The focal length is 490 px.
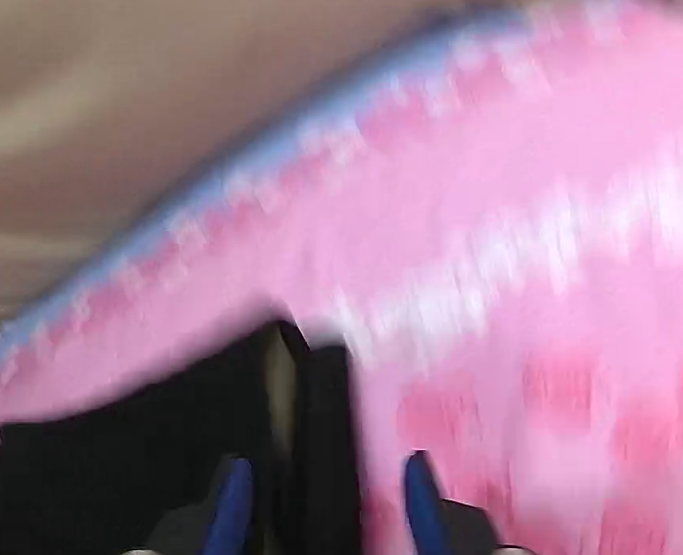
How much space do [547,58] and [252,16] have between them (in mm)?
288

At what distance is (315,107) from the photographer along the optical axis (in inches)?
22.49

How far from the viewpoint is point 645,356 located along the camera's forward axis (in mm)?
173

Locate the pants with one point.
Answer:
(132, 488)

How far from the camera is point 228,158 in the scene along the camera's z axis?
60.5 cm

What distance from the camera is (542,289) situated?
22.8 centimetres

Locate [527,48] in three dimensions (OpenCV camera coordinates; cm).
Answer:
(18.9, -23.8, 44.2)

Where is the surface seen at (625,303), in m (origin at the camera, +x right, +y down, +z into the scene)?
(0.127, 0.008, 0.196)

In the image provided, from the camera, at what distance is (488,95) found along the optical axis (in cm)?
41.4

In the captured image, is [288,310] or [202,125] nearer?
[288,310]

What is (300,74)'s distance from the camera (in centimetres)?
52.0

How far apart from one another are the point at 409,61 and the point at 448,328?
0.410 m

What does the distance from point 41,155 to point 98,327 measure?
0.218m

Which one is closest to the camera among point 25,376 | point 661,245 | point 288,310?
point 661,245

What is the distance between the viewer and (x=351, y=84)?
562 millimetres

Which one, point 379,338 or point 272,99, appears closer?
point 379,338

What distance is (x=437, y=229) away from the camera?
1.008 feet

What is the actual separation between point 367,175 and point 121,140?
0.295 meters
